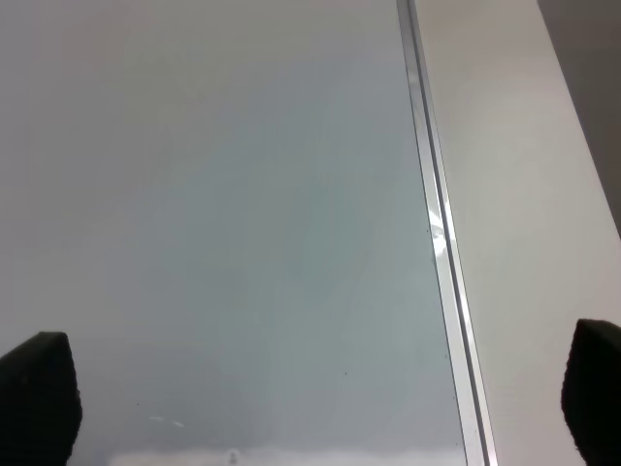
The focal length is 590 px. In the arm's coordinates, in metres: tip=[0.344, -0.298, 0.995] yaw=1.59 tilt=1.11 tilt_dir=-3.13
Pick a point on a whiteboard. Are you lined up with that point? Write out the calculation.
Whiteboard: pixel (214, 218)
Where the gripper would land, going straight down: below the picture
Error right in the picture ≈ -0.060 m
Error up in the picture ≈ 0.237 m
Picture right, in the arm's axes = (cos(yaw), sin(yaw)) = (cos(1.59), sin(1.59)) = (-0.019, 1.000)
Picture up, in the arm's axes = (-sin(yaw), cos(yaw)) = (-1.000, -0.019)
Move = error right × picture right + error up × picture up = -0.060 × (-0.019, 1.000) + 0.237 × (-1.000, -0.019) = (-0.236, -0.065) m
Target = tip + move = (0.344, -0.298) + (-0.236, -0.065) = (0.108, -0.363) m
Length of the move = √((-0.236)² + (-0.065)²) = 0.245 m
Lined up (within 0.02 m)? 0.245 ≥ 0.02, so no
